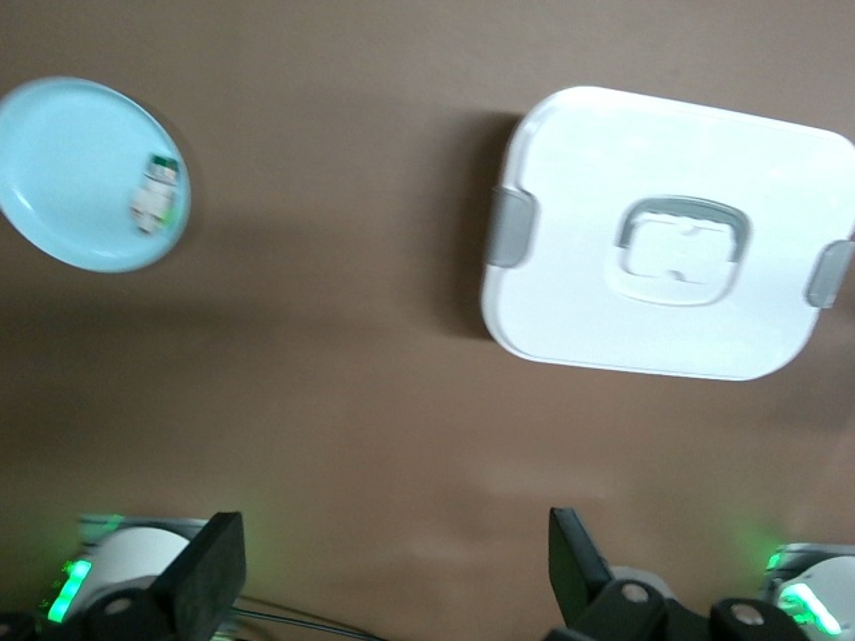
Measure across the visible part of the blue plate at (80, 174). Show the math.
Physical size ≈ 18.7 cm
Opposite edges: (95, 83), (95, 271)
Apparent size = 271 − 83 = 188 px
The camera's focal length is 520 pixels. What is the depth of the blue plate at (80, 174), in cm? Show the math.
Depth = focal length × physical size / apparent size = 520 × 18.7 / 188 = 51.7 cm
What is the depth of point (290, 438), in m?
0.663
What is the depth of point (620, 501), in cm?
75.6
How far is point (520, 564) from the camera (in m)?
0.779
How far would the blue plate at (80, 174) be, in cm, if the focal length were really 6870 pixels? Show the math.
Depth = focal length × physical size / apparent size = 6870 × 18.7 / 188 = 683.3 cm
